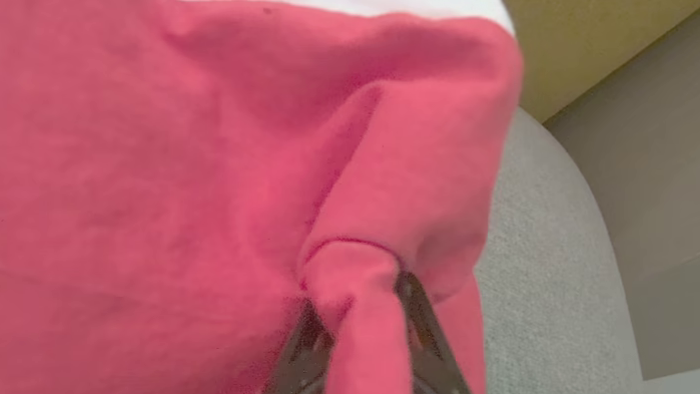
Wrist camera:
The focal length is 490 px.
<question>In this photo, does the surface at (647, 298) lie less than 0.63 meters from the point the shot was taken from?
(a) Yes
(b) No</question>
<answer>(a) Yes</answer>
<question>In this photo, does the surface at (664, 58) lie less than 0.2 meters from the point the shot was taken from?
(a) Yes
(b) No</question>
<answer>(b) No</answer>
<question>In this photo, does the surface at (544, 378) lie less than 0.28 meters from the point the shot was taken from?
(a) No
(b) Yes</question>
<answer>(b) Yes</answer>
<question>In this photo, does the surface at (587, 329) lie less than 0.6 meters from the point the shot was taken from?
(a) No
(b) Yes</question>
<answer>(b) Yes</answer>
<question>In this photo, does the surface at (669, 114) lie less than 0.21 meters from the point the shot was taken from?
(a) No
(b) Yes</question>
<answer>(a) No</answer>
